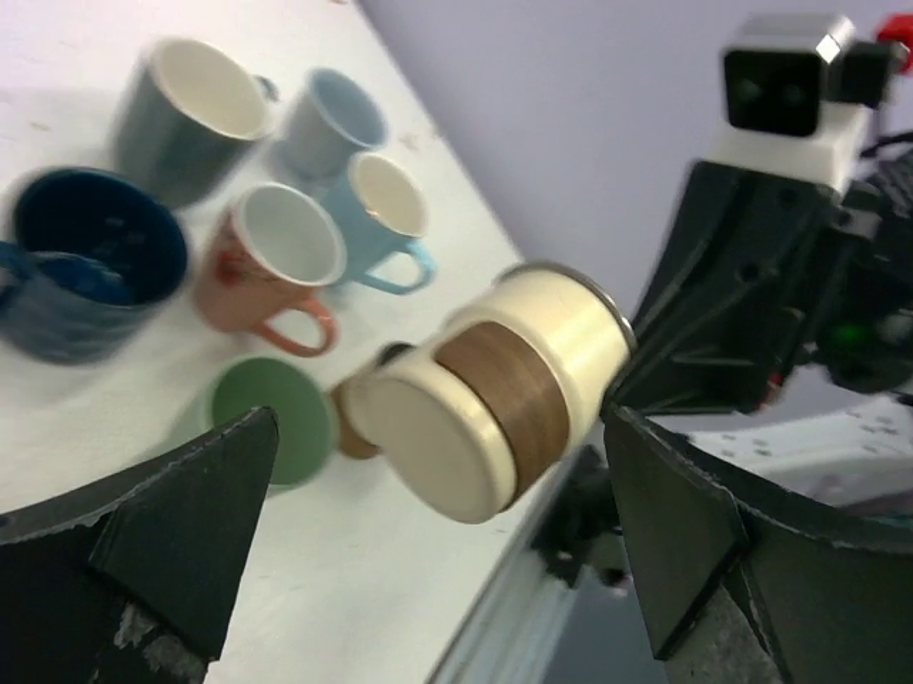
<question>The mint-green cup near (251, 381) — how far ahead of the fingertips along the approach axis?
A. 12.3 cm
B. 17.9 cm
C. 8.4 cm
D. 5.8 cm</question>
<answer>A</answer>
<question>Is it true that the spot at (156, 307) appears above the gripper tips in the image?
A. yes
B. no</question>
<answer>A</answer>
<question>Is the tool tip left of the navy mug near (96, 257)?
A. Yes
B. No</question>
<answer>B</answer>
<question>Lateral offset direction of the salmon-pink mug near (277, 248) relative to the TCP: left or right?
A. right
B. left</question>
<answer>B</answer>
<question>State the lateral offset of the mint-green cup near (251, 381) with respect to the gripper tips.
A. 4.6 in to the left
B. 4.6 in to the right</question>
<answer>A</answer>
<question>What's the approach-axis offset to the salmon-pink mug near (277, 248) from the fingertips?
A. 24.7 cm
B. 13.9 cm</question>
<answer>A</answer>
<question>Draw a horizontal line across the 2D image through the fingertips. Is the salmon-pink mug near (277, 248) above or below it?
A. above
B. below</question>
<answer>A</answer>
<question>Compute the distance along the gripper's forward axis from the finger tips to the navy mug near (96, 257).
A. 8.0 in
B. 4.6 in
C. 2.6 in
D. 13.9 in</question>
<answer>A</answer>
